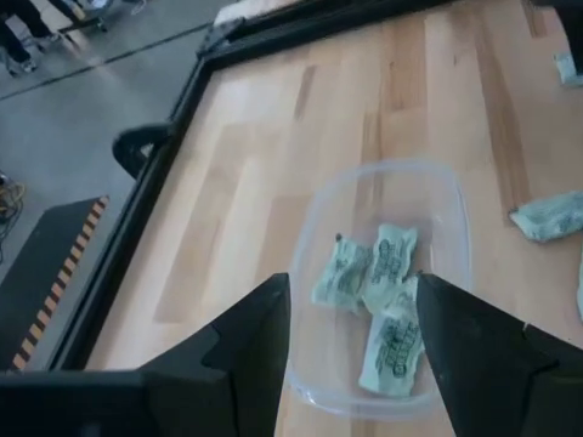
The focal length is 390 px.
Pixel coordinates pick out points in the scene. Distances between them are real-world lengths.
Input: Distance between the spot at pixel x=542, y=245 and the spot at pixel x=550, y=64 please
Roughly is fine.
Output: About 16 centimetres.
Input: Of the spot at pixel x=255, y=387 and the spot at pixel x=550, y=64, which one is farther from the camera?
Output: The spot at pixel x=550, y=64.
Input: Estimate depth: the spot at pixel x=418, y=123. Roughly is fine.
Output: About 32 centimetres.
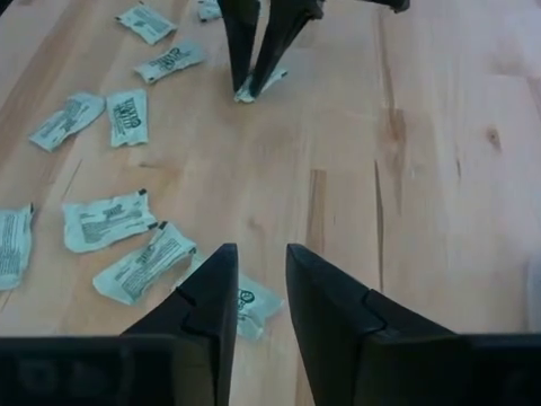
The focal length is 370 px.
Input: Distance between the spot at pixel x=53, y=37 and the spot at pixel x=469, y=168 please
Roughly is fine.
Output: About 37 centimetres.
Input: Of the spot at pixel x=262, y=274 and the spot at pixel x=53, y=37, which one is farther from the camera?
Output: The spot at pixel x=53, y=37.
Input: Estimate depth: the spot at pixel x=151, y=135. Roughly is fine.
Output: About 27 centimetres.
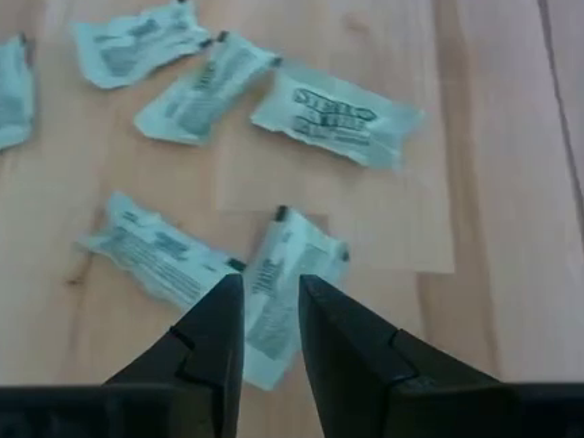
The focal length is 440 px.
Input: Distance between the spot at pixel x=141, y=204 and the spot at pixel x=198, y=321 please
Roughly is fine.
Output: About 10 centimetres.
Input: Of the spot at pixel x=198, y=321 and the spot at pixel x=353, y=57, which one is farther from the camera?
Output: The spot at pixel x=353, y=57.
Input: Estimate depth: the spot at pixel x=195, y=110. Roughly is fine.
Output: About 17 centimetres.
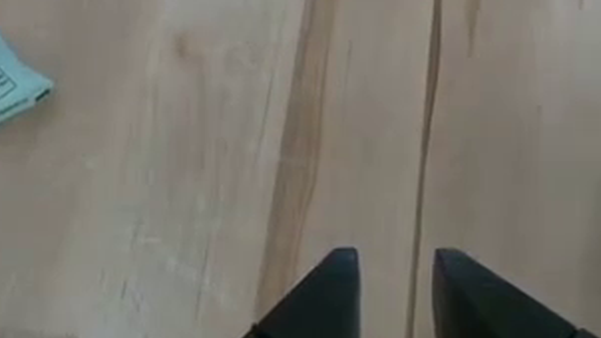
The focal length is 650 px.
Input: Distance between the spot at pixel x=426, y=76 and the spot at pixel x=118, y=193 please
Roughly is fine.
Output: About 10 centimetres.
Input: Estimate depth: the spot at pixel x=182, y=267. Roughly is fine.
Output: About 18 centimetres.
